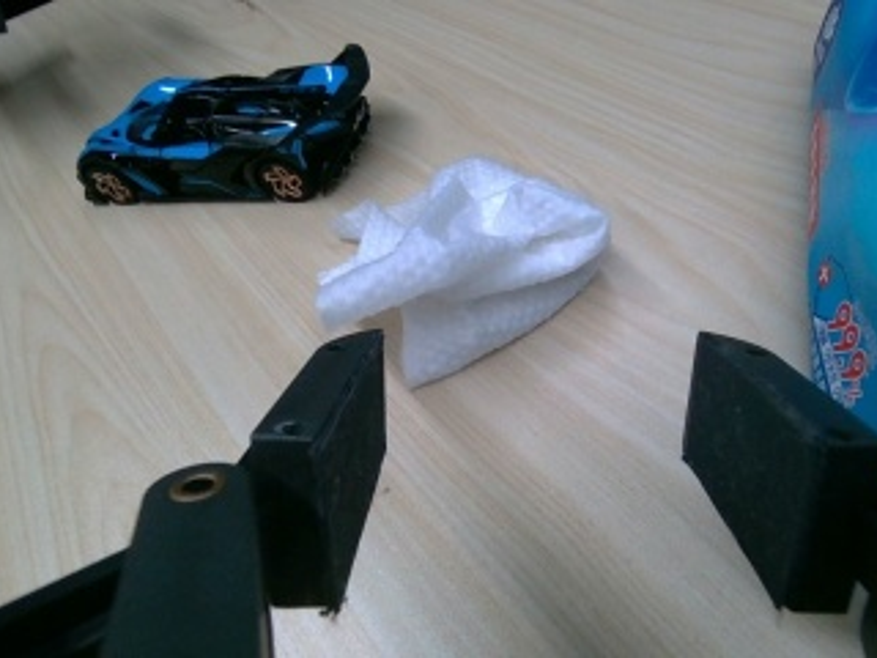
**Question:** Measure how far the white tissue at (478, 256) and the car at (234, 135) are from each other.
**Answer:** 142 millimetres.

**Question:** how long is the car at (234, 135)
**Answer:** 130 millimetres.

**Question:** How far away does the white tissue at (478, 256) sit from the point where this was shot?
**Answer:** 162 millimetres.

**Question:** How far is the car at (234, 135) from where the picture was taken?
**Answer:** 243 millimetres.

